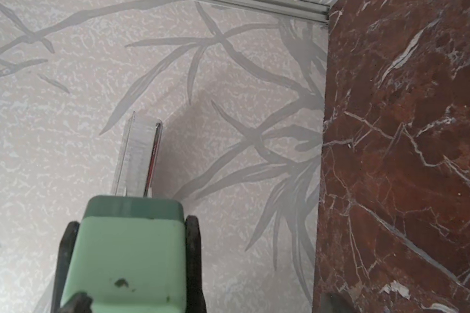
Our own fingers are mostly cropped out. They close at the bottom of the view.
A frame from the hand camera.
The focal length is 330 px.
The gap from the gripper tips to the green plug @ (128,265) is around 3.0 centimeters.
